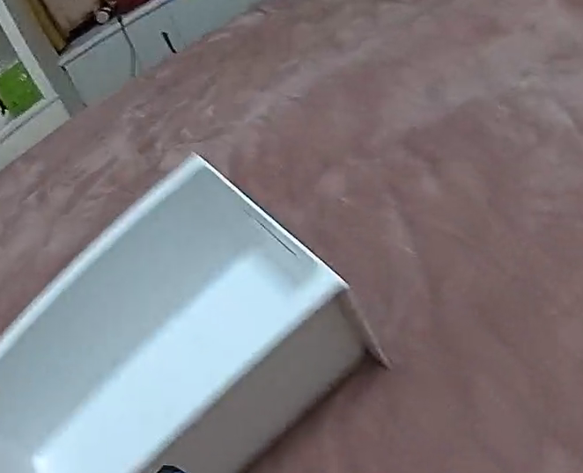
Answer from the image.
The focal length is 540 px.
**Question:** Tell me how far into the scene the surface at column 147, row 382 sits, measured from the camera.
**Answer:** Approximately 42.0 centimetres.

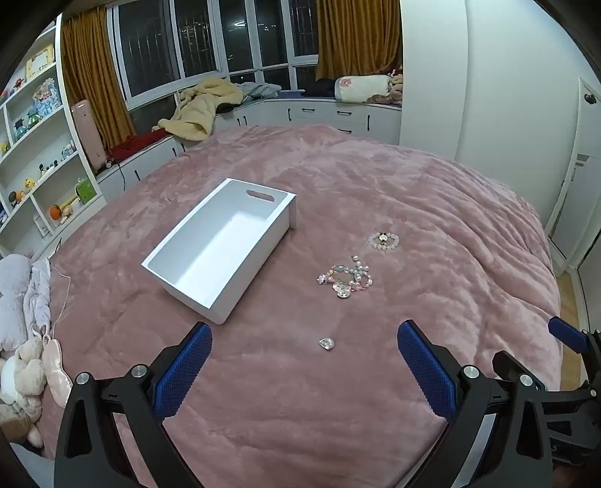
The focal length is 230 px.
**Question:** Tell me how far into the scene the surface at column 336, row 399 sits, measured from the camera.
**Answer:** Approximately 29.8 centimetres.

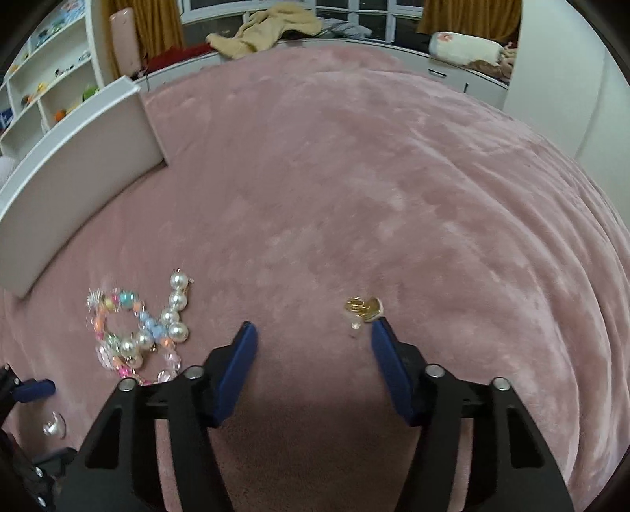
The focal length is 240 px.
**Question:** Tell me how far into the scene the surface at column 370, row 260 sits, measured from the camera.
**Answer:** Approximately 13.9 centimetres.

